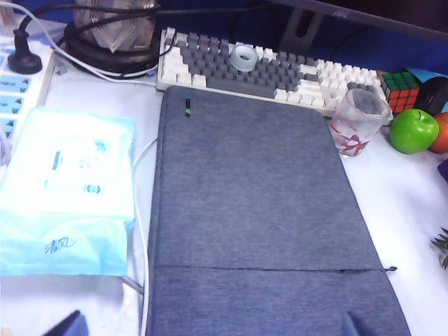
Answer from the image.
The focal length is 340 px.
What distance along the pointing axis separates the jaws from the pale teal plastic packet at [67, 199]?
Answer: about 204 millimeters
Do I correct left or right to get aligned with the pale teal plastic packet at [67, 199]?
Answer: left
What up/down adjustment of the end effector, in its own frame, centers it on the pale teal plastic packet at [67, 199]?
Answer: down 91 millimeters
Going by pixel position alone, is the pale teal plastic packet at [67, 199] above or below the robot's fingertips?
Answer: above
